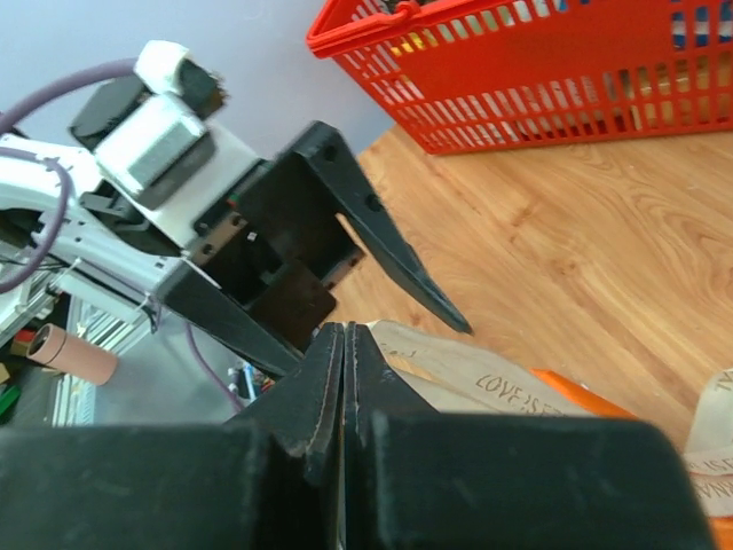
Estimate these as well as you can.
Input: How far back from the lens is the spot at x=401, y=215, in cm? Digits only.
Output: 67.8
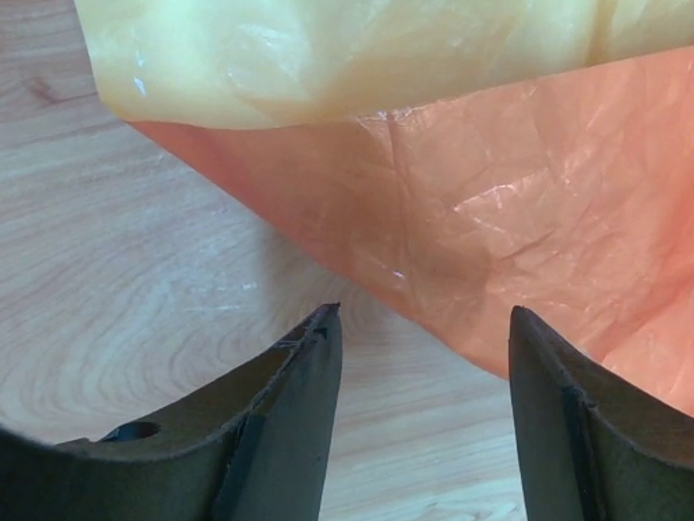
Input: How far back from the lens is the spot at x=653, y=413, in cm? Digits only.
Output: 7.9
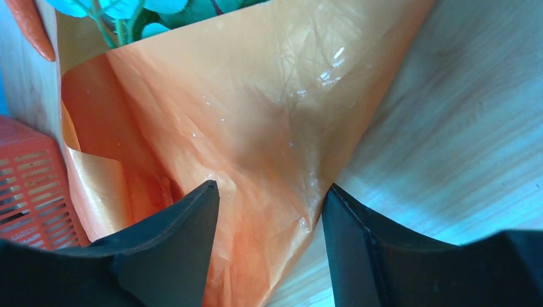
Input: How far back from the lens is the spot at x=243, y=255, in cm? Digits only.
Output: 18.8
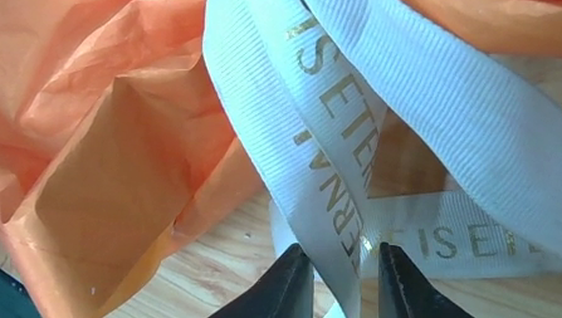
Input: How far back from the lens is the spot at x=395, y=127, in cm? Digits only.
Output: 15.6
